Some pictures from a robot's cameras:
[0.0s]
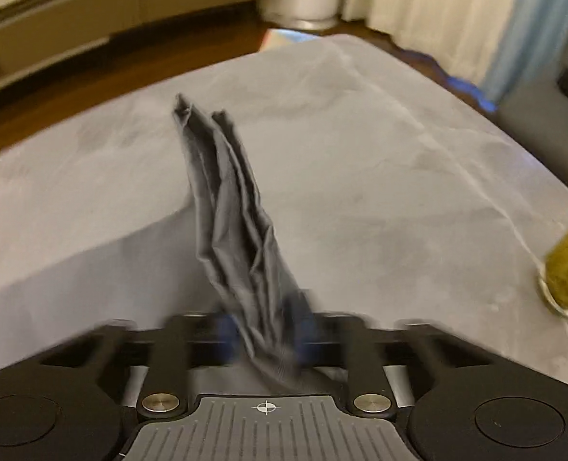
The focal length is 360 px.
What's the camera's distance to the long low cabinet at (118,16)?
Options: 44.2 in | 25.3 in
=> 44.2 in
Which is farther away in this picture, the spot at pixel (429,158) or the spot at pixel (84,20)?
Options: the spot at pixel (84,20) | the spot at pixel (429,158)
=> the spot at pixel (84,20)
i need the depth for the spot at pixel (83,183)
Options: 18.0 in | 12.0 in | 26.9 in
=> 12.0 in
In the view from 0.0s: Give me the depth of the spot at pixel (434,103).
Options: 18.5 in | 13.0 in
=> 18.5 in
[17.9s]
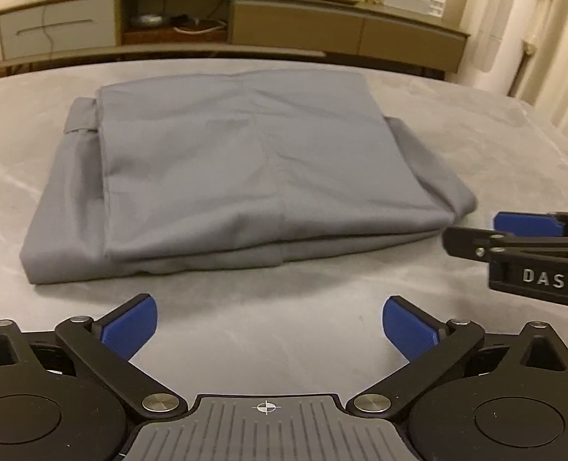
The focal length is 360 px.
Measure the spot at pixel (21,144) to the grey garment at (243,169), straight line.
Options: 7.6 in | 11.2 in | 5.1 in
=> 11.2 in
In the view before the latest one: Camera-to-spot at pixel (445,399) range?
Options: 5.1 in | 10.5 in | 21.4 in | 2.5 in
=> 2.5 in
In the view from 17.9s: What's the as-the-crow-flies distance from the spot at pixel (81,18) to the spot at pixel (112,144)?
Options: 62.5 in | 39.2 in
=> 62.5 in
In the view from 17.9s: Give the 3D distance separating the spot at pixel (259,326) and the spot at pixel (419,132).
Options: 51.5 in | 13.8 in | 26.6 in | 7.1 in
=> 13.8 in
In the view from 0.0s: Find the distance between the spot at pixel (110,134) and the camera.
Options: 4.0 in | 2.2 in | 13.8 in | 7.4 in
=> 13.8 in
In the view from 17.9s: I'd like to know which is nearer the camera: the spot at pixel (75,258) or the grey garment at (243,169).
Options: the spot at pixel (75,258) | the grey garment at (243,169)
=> the spot at pixel (75,258)
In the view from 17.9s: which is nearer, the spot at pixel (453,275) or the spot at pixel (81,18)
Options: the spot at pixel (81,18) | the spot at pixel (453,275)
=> the spot at pixel (453,275)
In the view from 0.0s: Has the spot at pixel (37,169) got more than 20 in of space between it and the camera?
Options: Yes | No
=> No
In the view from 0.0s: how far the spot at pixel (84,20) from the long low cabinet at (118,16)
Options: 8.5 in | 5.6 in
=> 5.6 in
